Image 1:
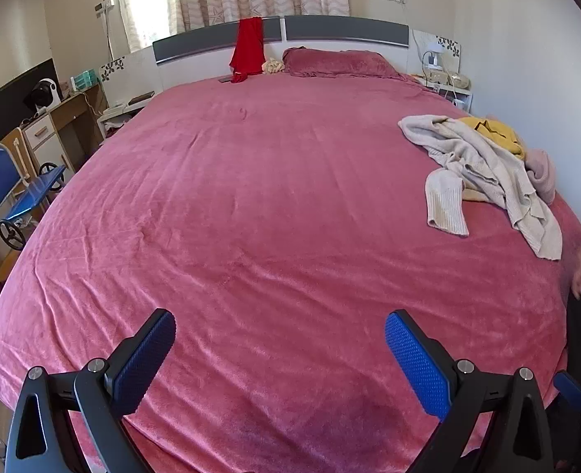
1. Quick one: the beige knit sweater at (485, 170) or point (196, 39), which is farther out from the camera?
point (196, 39)
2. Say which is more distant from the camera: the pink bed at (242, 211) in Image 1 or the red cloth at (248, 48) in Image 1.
red cloth
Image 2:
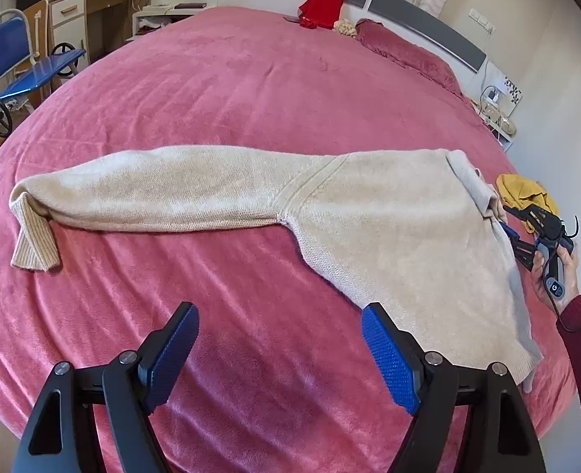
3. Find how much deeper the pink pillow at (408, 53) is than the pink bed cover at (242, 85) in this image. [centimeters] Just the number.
63.3
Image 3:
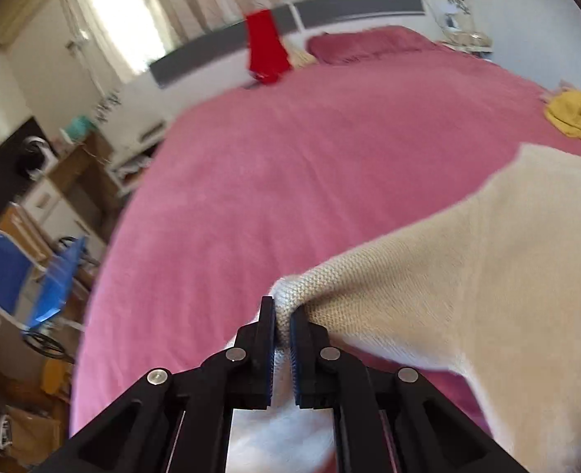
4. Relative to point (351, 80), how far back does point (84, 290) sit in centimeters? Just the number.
22.6
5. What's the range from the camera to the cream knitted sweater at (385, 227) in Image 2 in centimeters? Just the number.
28.6
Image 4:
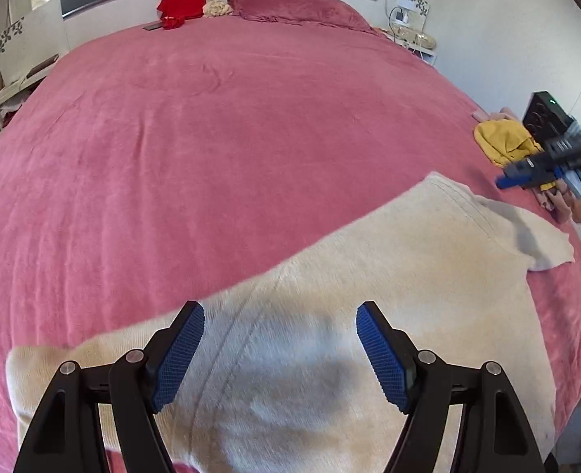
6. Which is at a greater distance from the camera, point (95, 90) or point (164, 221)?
point (95, 90)
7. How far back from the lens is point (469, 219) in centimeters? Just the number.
28.3
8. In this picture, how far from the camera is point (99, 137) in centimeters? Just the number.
26.6
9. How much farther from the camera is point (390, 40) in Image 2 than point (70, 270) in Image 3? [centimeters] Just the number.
40.5
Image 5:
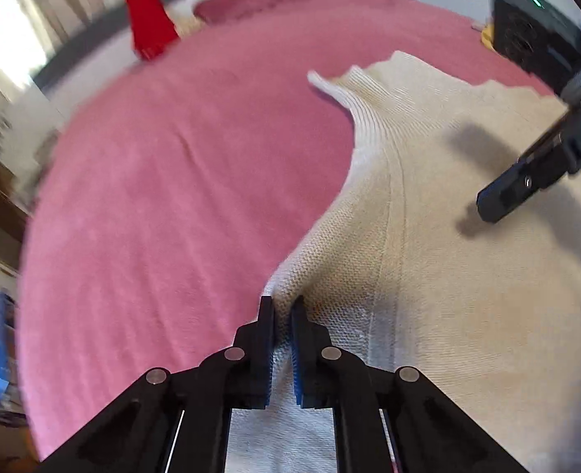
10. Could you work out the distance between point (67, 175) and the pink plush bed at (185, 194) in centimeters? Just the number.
45.8
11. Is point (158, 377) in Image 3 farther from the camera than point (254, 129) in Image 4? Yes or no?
no
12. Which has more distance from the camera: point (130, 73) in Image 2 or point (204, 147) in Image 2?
point (130, 73) in Image 2
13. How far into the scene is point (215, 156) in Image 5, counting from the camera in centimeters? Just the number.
27.5
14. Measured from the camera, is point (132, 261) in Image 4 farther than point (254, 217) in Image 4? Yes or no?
no
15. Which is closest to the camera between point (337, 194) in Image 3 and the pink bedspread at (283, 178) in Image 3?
point (337, 194) in Image 3
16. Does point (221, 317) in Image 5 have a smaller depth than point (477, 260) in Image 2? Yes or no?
yes
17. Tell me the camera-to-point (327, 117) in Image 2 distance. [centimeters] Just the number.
39.1
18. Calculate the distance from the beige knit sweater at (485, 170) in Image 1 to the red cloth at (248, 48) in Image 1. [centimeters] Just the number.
155.1
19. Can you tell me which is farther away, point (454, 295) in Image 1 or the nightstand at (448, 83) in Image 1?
nightstand at (448, 83) in Image 1
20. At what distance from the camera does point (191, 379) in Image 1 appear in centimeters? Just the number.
24.0
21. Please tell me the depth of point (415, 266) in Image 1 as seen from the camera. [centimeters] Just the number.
33.6
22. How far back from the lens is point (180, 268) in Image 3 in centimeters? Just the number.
36.7
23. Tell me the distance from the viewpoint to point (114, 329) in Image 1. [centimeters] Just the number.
27.7
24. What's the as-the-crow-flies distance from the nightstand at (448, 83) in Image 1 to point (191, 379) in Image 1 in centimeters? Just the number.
218.4
